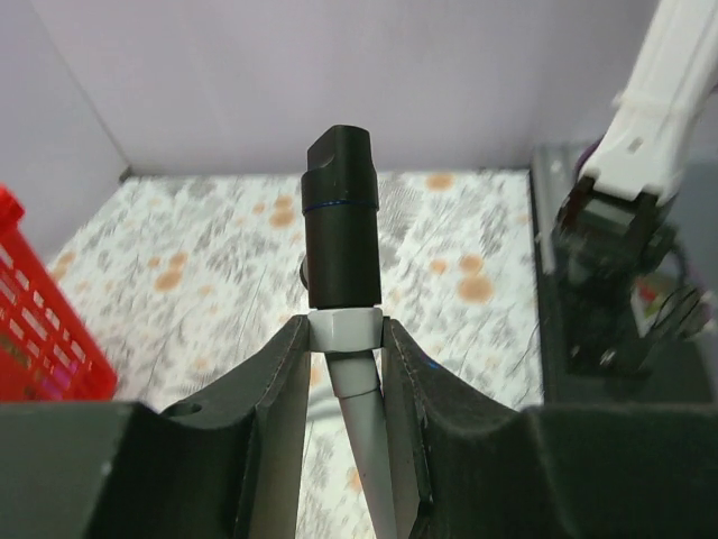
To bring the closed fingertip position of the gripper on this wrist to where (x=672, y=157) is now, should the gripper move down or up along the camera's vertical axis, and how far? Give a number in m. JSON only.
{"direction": "up", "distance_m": 0.104}

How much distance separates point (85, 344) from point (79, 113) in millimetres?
510

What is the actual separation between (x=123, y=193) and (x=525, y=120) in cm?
68.7

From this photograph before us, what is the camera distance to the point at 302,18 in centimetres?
59.1

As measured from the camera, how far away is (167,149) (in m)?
0.81

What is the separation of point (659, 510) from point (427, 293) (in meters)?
0.48

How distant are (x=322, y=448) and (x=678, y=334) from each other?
0.35 m

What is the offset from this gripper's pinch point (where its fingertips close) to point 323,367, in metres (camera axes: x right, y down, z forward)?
(-0.026, 0.080, 0.311)

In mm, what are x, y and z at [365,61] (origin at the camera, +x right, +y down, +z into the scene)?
(21, -298, 616)

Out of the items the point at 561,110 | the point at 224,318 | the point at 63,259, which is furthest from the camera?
the point at 63,259

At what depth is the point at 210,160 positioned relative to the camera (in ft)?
2.65

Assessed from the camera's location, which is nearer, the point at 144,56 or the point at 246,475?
the point at 246,475

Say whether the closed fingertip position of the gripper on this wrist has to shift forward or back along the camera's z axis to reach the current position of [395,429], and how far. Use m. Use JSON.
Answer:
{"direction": "back", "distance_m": 0.052}

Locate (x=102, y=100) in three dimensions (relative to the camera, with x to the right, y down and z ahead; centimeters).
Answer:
(-43.2, -30.2, 76.0)

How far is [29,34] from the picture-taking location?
2.170 feet

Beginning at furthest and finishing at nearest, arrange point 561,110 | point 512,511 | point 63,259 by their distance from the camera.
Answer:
1. point 63,259
2. point 561,110
3. point 512,511

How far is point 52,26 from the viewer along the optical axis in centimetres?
67.6

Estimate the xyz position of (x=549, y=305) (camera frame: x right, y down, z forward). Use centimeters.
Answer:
(20.8, 3.4, 45.8)

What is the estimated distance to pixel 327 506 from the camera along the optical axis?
1.194 ft

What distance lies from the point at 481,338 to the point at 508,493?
0.43m

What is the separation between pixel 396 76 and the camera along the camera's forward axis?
0.62 metres

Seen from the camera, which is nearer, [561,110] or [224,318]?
[224,318]

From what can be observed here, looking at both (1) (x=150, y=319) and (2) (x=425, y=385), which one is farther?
(1) (x=150, y=319)

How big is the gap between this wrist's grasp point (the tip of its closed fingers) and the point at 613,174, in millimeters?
304

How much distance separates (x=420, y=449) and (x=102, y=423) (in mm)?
48

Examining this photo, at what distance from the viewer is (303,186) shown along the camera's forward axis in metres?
0.14

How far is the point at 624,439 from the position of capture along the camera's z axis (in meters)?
0.03
